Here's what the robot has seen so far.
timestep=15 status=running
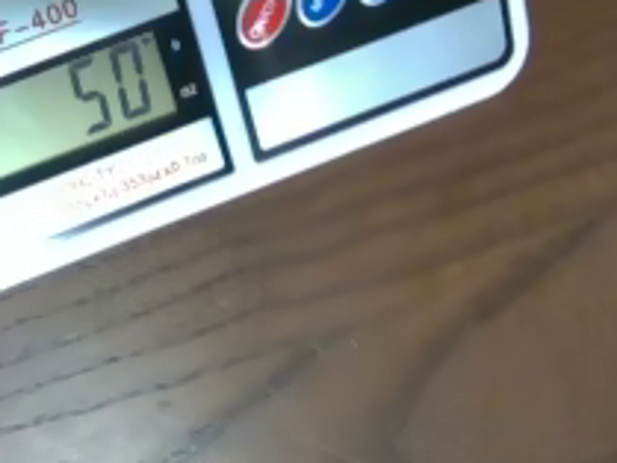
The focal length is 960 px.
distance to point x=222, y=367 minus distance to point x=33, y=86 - 2 in
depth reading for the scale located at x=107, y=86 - 8 in
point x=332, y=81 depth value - 9 in
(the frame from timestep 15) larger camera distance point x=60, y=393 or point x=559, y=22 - point x=559, y=22
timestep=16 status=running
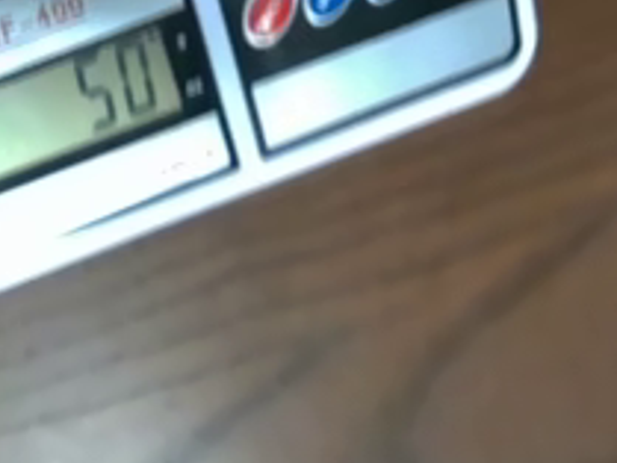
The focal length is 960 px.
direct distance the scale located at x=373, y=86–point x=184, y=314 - 3 in
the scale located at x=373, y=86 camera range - 9 in
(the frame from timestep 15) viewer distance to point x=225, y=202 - 9 in
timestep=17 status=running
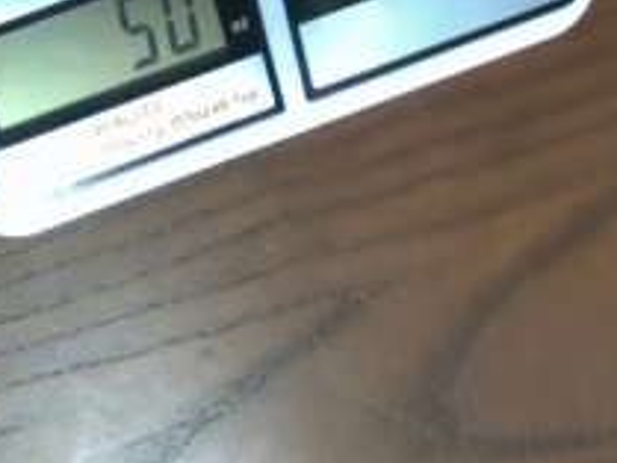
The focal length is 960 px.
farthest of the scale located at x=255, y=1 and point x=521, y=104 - point x=521, y=104
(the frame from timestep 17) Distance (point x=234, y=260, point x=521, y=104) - 3 in
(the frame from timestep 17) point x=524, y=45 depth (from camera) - 10 in
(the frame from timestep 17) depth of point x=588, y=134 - 10 in
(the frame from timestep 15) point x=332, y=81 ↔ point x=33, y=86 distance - 3 in
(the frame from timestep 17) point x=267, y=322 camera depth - 10 in
